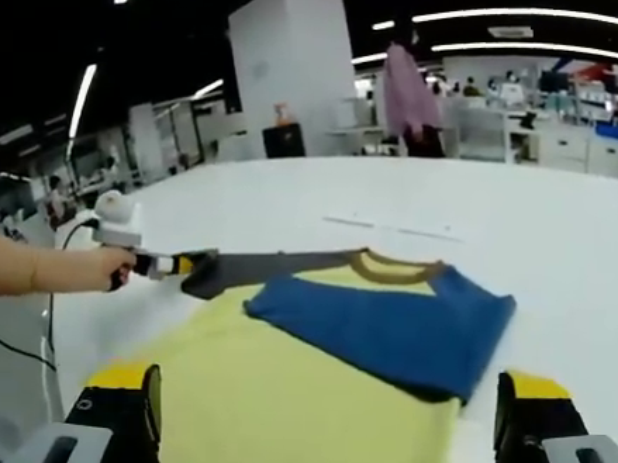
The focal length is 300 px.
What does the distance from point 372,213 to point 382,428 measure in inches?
17.99

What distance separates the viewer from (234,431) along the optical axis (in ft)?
0.69

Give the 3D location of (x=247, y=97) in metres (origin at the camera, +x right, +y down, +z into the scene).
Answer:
(-0.761, -1.618, 3.313)

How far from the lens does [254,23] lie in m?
2.78

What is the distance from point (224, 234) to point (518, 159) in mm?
2118

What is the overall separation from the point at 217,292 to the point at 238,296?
5.9cm

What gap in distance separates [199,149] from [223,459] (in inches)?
209.07

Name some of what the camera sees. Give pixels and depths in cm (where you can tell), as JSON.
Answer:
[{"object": "white tabletop", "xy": [587, 280]}, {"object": "shirt", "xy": [306, 434], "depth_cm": 19.9}]

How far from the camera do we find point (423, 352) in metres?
0.25

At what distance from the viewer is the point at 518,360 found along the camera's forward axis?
20.6 cm

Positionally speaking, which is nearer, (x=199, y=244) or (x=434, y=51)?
(x=199, y=244)

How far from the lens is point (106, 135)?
408.4cm

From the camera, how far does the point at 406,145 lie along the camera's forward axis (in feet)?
5.95

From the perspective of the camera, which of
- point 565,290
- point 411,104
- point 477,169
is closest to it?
point 565,290

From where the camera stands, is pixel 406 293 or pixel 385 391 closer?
pixel 385 391

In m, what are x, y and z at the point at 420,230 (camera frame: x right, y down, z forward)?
(0.190, -0.002, 0.488)

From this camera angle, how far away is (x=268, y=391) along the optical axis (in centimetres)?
24.7

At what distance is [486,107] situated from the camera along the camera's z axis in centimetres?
176.3
